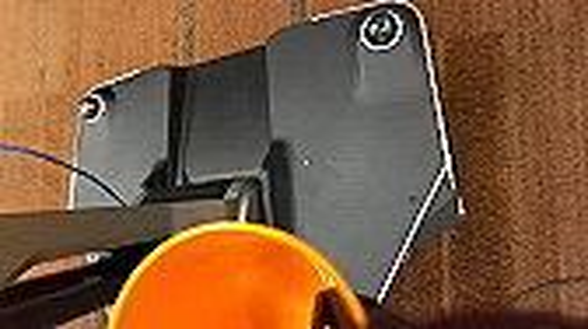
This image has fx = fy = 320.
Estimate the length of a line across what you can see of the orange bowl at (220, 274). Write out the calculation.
Physical span ≈ 8.5 cm
Edge pixels: (131, 274), (341, 274)
Span in the image = 341 - 131 = 210 px
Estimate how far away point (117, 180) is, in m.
0.56
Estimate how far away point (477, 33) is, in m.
0.64
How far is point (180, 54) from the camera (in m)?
0.88
